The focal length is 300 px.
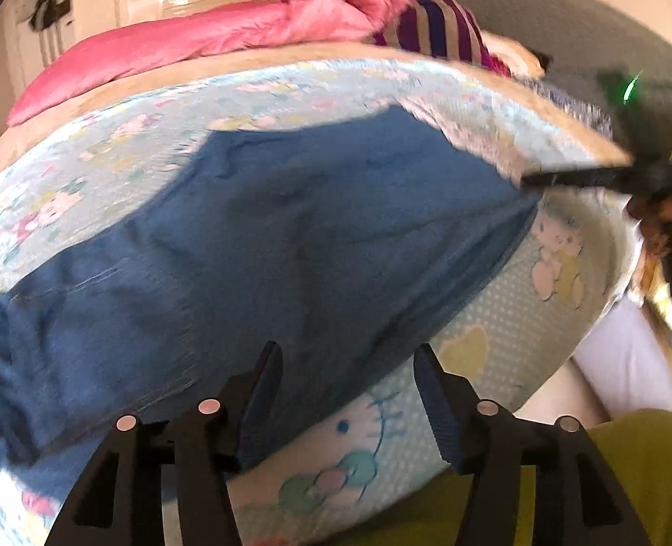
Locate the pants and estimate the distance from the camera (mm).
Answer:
(264, 249), 172 mm

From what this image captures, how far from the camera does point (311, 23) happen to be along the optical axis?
63.2 centimetres

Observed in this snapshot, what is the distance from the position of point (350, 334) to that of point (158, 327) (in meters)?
0.101

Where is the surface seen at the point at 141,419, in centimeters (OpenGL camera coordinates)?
(-8.8, -6.5, -9.8)

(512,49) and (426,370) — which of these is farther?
(512,49)

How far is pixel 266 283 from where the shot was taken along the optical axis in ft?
0.516

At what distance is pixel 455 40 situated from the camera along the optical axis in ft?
2.266

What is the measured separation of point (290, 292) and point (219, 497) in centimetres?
11.6

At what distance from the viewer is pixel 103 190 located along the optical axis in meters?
0.218

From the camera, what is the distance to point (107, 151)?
0.265 m

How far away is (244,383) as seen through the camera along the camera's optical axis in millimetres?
85

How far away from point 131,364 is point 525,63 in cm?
135.7

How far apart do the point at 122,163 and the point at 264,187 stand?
19.6 centimetres

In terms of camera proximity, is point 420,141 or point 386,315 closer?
point 386,315

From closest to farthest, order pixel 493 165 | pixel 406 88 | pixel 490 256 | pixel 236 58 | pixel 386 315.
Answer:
1. pixel 386 315
2. pixel 490 256
3. pixel 493 165
4. pixel 406 88
5. pixel 236 58

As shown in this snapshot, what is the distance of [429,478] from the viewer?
114 mm

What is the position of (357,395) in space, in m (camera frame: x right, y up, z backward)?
(0.010, -0.057, -0.130)

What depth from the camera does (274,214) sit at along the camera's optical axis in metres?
0.190
